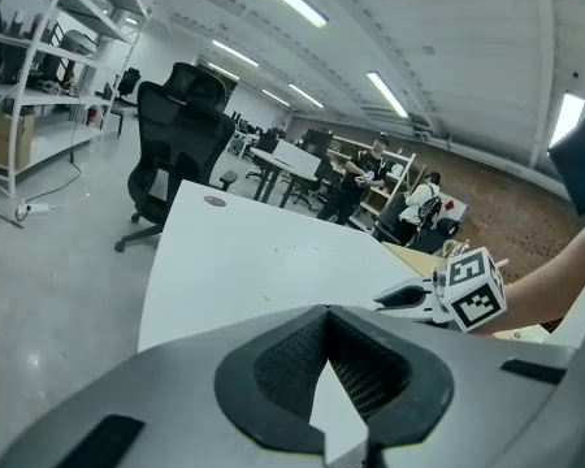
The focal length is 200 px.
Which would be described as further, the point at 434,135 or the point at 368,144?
the point at 368,144

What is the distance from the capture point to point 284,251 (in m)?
0.422

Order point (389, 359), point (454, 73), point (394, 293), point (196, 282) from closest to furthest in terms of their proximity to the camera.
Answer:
point (389, 359) < point (196, 282) < point (394, 293) < point (454, 73)

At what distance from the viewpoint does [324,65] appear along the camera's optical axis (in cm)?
310.0

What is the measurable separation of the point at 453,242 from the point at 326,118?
15.692 ft

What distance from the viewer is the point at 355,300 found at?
14.18 inches

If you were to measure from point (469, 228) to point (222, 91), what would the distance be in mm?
3966

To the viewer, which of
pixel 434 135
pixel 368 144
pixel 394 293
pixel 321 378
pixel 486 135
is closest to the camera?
pixel 321 378

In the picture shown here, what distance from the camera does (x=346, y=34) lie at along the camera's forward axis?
1.908 meters

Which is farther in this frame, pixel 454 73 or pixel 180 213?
pixel 454 73

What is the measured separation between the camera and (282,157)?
7.792 ft

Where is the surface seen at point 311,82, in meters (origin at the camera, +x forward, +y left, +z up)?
(4.051, -0.363, 3.766)

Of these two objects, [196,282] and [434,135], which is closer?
[196,282]

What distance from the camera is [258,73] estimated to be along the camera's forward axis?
14.505 feet

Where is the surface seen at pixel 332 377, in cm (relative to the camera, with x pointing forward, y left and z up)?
(19.9, -4.0, -16.6)

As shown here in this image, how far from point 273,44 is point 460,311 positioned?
16.202ft

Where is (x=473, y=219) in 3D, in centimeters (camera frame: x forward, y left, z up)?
(259.3, -316.8, 18.4)

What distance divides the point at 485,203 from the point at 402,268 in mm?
3513

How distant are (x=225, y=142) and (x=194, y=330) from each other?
838 mm

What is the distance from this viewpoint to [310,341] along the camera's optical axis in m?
0.094

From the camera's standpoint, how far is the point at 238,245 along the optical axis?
366 millimetres

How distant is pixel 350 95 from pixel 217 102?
164.13 inches

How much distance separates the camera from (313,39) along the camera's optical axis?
2.396 meters
